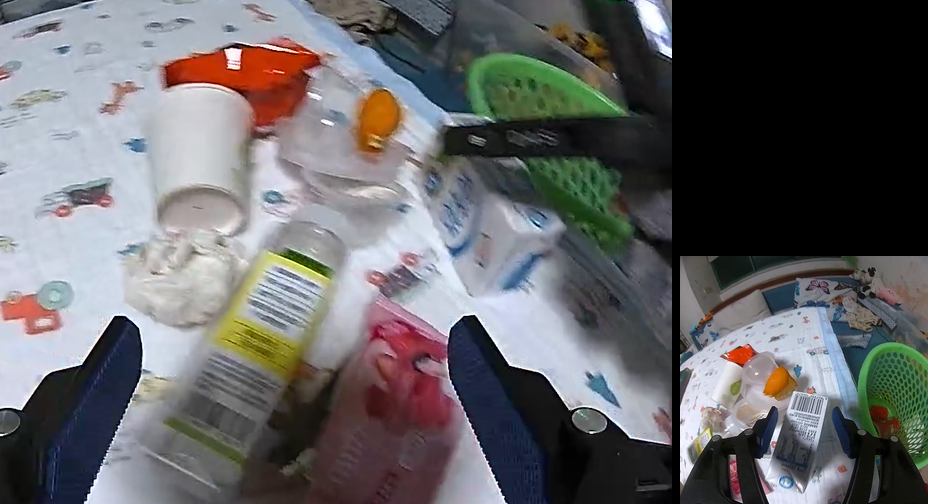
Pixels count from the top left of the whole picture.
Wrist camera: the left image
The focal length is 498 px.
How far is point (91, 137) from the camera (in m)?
0.366
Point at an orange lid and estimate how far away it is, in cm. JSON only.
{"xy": [379, 114], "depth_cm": 32.8}
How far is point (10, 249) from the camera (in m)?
0.281
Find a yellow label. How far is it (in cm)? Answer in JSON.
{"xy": [261, 340], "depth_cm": 20.4}
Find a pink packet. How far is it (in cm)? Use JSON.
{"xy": [386, 437], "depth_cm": 20.3}
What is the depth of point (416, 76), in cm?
108.1
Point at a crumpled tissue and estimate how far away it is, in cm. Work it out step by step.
Position in the image: (180, 283)
Opposite edges: (184, 235), (186, 328)
Size in pixels = √((186 − 184)² + (328 − 235)²) = 93 px
Actual size ≈ 4.6 cm
Distance from the camera = focal length × actual size / size in pixels = 498 × 4.6 / 93 = 24.6 cm
